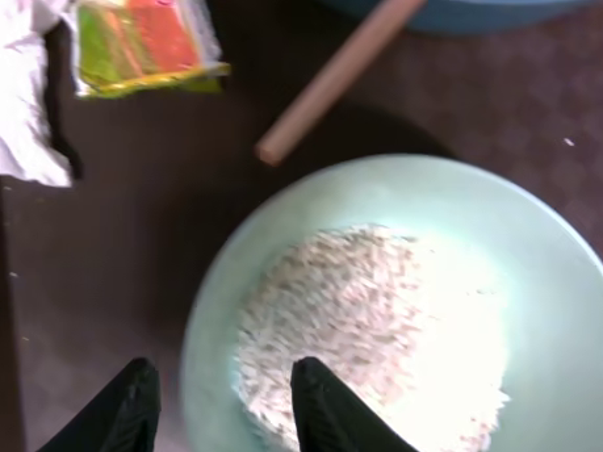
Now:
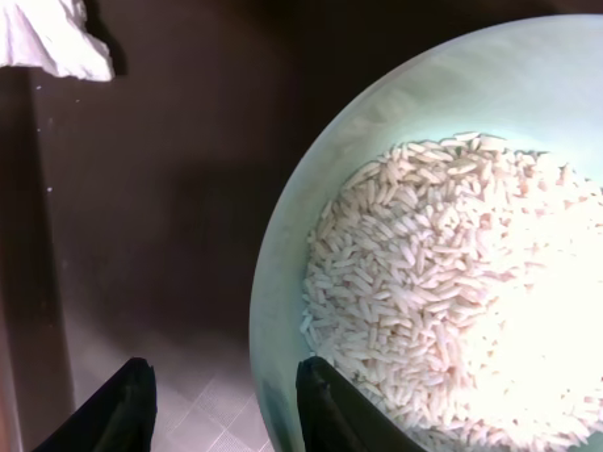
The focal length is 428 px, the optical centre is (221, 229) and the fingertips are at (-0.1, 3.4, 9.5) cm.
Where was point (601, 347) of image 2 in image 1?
[466, 394]
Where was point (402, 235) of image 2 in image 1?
[311, 307]
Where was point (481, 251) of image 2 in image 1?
[371, 319]
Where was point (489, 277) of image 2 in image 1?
[377, 340]
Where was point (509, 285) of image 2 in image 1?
[392, 346]
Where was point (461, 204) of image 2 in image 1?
[355, 281]
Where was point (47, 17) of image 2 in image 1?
[18, 136]
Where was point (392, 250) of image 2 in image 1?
[303, 318]
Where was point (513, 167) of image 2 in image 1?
[396, 250]
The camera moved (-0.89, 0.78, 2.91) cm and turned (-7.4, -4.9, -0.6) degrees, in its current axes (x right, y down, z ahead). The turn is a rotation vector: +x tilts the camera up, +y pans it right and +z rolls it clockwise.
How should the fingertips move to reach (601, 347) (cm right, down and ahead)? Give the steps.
In image 1: (466, 394)
Lens distortion: small
Without the rotation = (466, 394) rotated by (7.4, 4.9, 0.6) degrees = (504, 343)
Parallax in x = 504 - 601 = -97 px
Pixels from centre = 504 - 221 = 283 px
Depth = (focal length × move right - pixels from centre × move ahead) / parallax = (428 × (-0.89) - 283 × 2.91) / (-97) = (-380.92 - 823.53) / (-97) = -1204.45 / (-97) = 12.4 cm
Right of the camera ≈ 11.2 cm
Down from the camera ≈ 3.5 cm
Offset = (right, down, depth) - fingertips = (11.2, 3.5, 12.4) - (-0.1, 3.4, 9.5) = (11.3, 0.1, 2.9) cm
Between the fingers? no
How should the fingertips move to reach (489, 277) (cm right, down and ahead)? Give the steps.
In image 1: (377, 340)
Lens distortion: small
Without the rotation = (377, 340) rotated by (7.4, 4.9, 0.6) degrees = (414, 287)
Parallax in x = 414 - 489 = -75 px
Pixels from centre = 414 - 221 = 193 px
Depth = (focal length × move right - pixels from centre × move ahead) / parallax = (428 × (-0.89) - 193 × 2.91) / (-75) = (-380.92 - 561.63) / (-75) = -942.55 / (-75) = 12.6 cm
Right of the camera = (x - centre x) × depth / focal length = (489 - 221) × 12.6 / 428 = 7.9 cm
Down from the camera = (y - centre y) × depth / focal length = (277 - 229) × 12.6 / 428 = 1.4 cm
Offset = (right, down, depth) - fingertips = (7.9, 1.4, 12.6) - (-0.1, 3.4, 9.5) = (8.0, -2.0, 3.1) cm
Between the fingers? no
